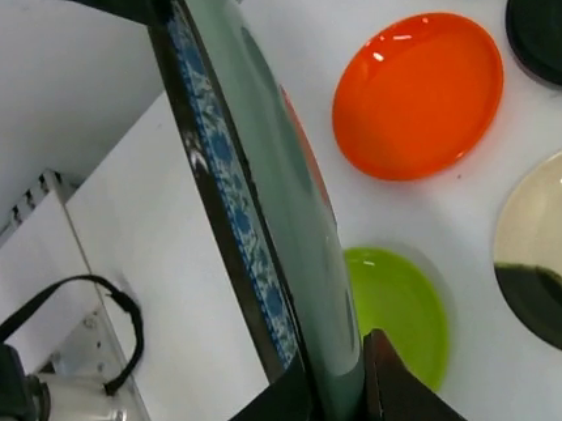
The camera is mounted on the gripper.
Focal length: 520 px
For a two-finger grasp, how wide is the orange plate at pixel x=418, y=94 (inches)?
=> 5.9 in
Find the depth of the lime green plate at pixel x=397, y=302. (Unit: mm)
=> 401 mm
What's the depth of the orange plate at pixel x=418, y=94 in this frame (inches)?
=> 17.3 in
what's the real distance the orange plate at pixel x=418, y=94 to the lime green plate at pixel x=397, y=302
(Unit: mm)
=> 180 mm
